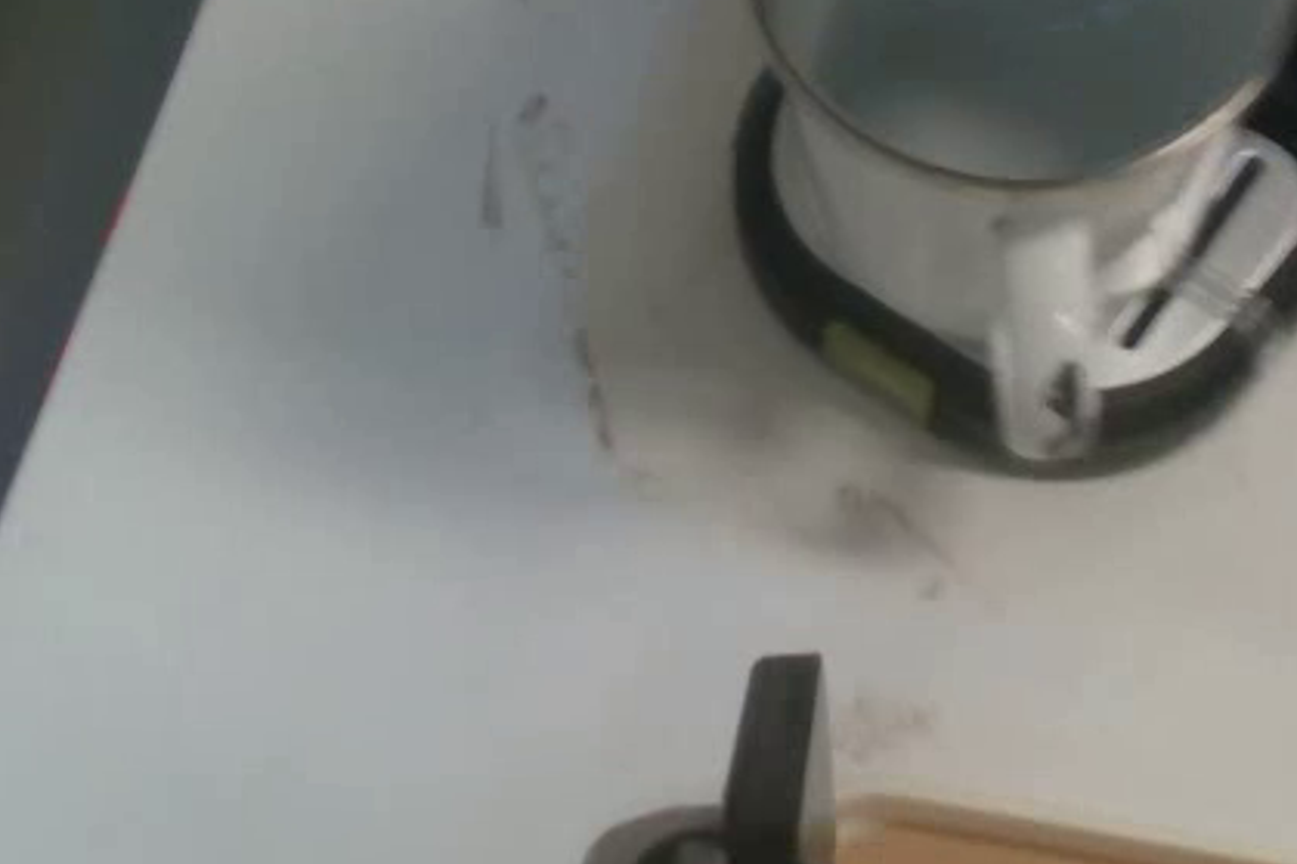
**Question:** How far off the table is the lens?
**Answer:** 34.7 cm.

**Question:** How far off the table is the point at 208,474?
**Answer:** 0.0 cm.

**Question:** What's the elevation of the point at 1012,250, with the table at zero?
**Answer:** 8.5 cm.

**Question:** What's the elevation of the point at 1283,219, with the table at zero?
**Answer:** 2.5 cm.

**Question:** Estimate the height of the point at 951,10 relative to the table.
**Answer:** 1.8 cm.

